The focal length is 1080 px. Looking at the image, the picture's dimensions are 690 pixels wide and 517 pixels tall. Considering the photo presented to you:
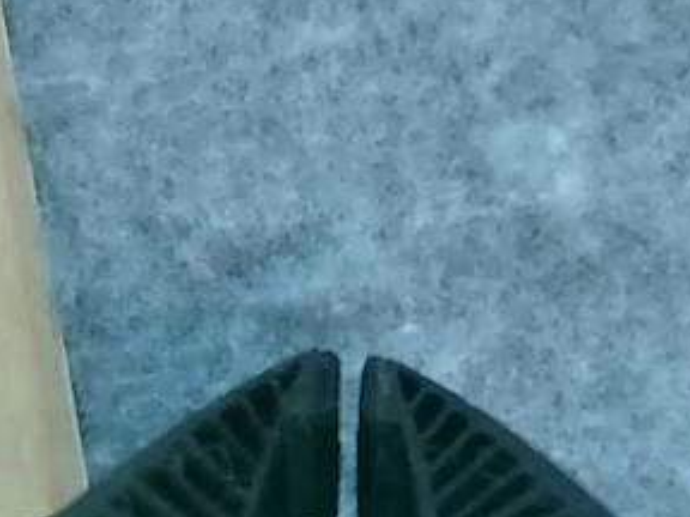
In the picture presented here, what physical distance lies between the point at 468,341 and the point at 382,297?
1.2 cm

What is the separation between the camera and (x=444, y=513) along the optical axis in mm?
101

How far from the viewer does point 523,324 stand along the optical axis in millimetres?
137

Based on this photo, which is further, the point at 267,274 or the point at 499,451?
the point at 267,274

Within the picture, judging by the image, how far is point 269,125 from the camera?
0.145 m

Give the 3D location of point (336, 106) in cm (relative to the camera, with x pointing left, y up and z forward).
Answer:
(0.1, 2.0, 14.3)

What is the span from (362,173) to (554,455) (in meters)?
0.044

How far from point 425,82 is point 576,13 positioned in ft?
0.072

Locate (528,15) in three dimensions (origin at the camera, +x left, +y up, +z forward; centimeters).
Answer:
(-2.4, 3.2, 14.0)

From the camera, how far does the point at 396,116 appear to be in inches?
5.59

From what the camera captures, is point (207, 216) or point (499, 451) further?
point (207, 216)

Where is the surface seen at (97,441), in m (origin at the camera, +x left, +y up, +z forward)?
(0.032, -0.024, 0.146)

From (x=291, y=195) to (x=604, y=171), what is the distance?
4.1 centimetres

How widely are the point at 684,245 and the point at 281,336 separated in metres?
0.053

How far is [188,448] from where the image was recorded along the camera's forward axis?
0.109 metres

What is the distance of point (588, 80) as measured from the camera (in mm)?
138

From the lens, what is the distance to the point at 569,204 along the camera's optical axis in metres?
0.137

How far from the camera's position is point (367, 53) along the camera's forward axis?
0.143m

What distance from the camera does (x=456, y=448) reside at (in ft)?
0.356

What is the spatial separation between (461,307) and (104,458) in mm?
51
